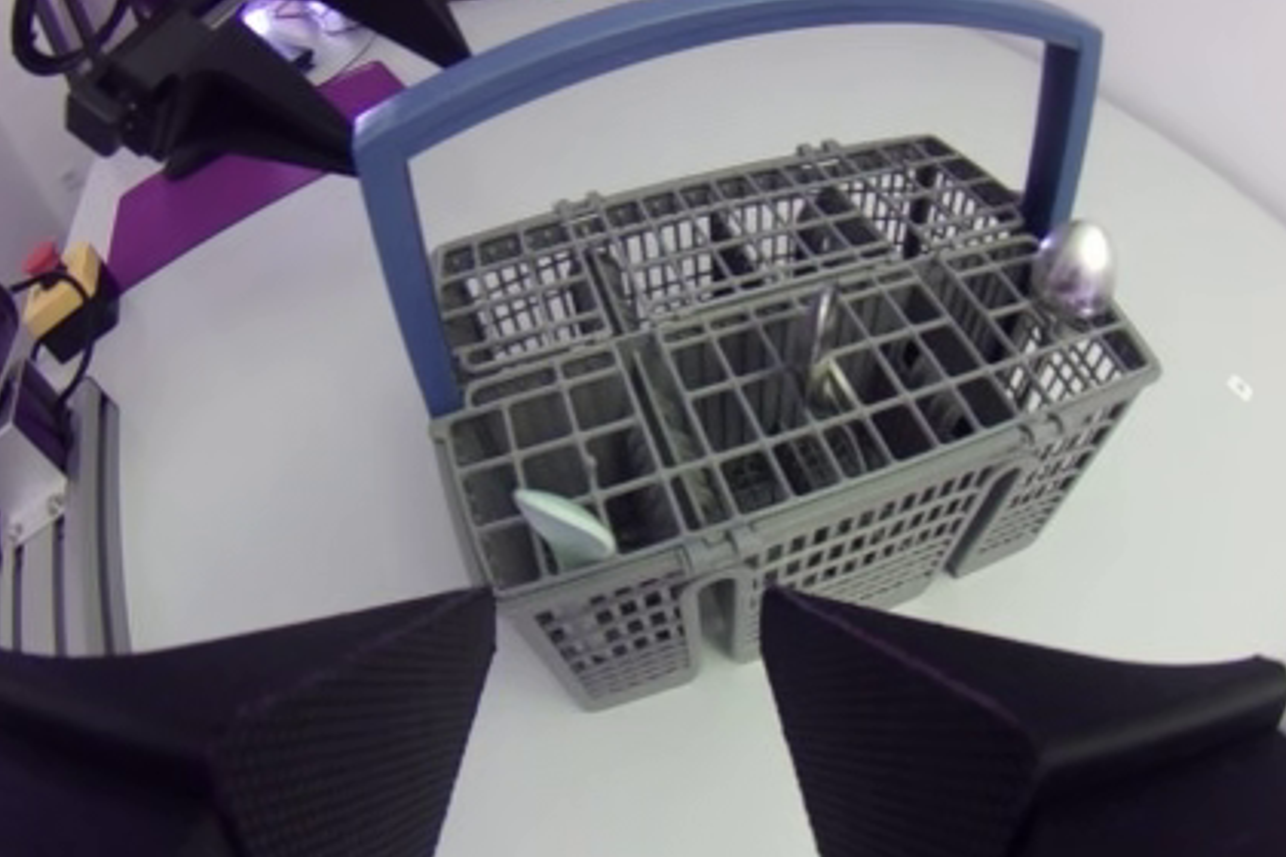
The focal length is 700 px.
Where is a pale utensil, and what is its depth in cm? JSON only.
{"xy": [558, 527], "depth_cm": 15.9}
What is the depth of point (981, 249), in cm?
21.1
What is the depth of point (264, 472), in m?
0.346
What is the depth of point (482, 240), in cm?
24.2
